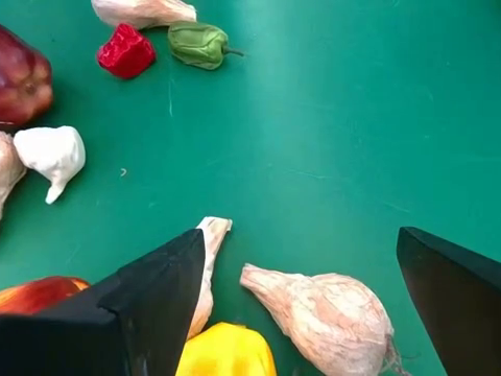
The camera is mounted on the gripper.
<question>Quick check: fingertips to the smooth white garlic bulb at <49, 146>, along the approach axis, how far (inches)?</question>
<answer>About 3 inches along the axis.</answer>
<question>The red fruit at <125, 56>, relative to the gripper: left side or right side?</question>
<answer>Left, I think.</answer>
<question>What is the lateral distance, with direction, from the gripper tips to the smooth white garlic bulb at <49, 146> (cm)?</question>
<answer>I'd say 13 centimeters to the left.</answer>
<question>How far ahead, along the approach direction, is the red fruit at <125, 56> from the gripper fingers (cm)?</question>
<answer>It's 13 centimeters.</answer>
